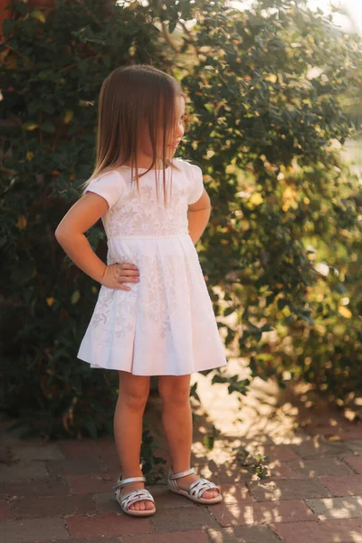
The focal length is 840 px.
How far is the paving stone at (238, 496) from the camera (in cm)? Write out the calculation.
Opposite edges: (222, 500), (255, 500)
Real size ≈ 12.0 cm
Size in the image = 255 − 222 = 33 px
Distance from the camera = focal length × real size / size in the image = 840 × 12.0 / 33 = 305.5 cm
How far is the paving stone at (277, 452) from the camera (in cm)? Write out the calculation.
Opposite edges: (261, 454), (296, 452)
Real size ≈ 14.6 cm
Size in the image = √((296 − 261)² + (454 − 452)²) = 35 px
Distance from the camera = focal length × real size / size in the image = 840 × 14.6 / 35 = 350.4 cm
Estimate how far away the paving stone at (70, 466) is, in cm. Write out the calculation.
Opposite edges: (46, 468), (100, 465)
Real size ≈ 21.8 cm
Size in the image = √((100 − 46)² + (468 − 465)²) = 54 px
Distance from the camera = focal length × real size / size in the image = 840 × 21.8 / 54 = 339.1 cm
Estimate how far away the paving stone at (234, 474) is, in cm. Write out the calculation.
Opposite edges: (211, 477), (251, 476)
Real size ≈ 15.7 cm
Size in the image = √((251 − 211)² + (477 − 476)²) = 40 px
Distance from the camera = focal length × real size / size in the image = 840 × 15.7 / 40 = 329.7 cm
